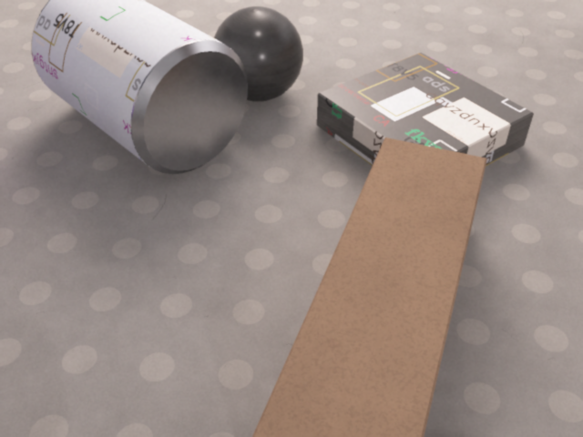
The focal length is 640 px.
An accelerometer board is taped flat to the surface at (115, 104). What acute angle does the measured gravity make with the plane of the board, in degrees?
Around 18 deg.
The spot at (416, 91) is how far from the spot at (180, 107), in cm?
Around 14.0 centimeters.
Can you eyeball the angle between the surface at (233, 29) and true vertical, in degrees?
Around 53 deg.
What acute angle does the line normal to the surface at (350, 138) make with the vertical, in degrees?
Around 90 deg.
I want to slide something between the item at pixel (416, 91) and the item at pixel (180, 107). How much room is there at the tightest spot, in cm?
Around 4.3 centimeters.
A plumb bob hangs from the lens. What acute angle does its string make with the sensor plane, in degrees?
Around 42 deg.
